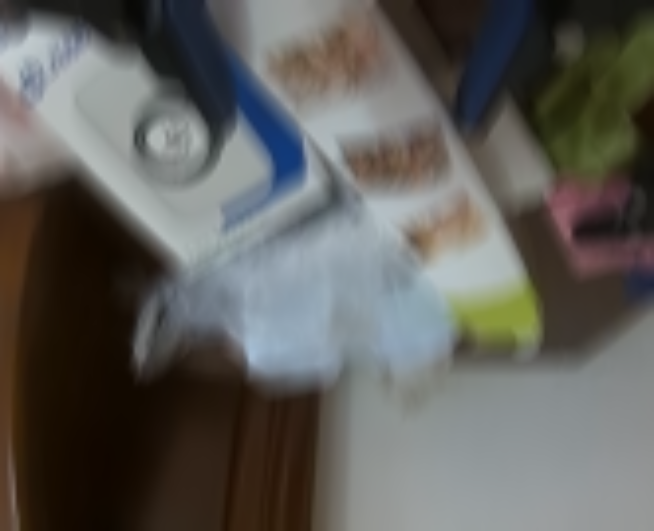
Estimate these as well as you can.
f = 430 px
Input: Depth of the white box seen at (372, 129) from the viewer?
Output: The white box seen at (372, 129) has a depth from the camera of 0.113 m.
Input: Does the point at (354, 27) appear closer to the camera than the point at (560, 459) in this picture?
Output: Yes.
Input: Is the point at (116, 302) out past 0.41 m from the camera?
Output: No.
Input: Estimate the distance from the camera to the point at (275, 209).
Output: Looking through the camera, the point at (275, 209) is about 0.175 m away.
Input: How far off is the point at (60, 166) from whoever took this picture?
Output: The depth of the point at (60, 166) is 0.184 m.
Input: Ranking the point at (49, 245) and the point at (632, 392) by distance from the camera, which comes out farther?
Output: Seen from the camera, of the point at (49, 245) and the point at (632, 392) the further one is the point at (632, 392).
